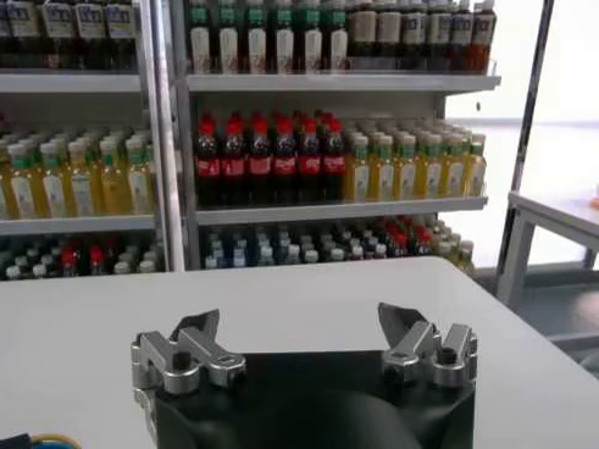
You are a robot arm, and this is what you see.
- Tell me if the spot at pixel [286, 28] is beyond 600 millimeters from the camera. Reply YES or NO.
- YES
- Camera distance of the spot at pixel [160, 131] in mm? Roughly is fine. Reply in plain English.
- The estimated depth of the spot at pixel [160, 131] from the camera is 939 millimeters.
- The spot at pixel [277, 144] and the spot at pixel [166, 237]: distance in mm? Roughly is fine. Reply in plain English.
- Straight-line distance, the spot at pixel [277, 144] to the spot at pixel [166, 237]: 390 millimeters.
- Could you check if the spot at pixel [232, 126] is closer to the camera than 600 millimeters? Reply YES or NO.
- NO
